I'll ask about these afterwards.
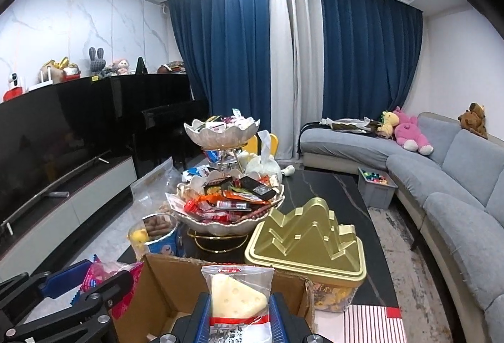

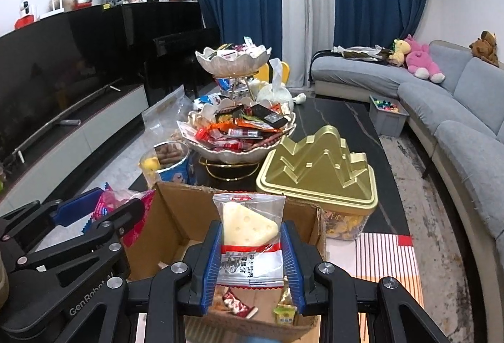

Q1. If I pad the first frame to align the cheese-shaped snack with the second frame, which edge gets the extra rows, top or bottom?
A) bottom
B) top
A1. A)

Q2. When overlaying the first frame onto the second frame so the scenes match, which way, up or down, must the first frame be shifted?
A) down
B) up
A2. B)

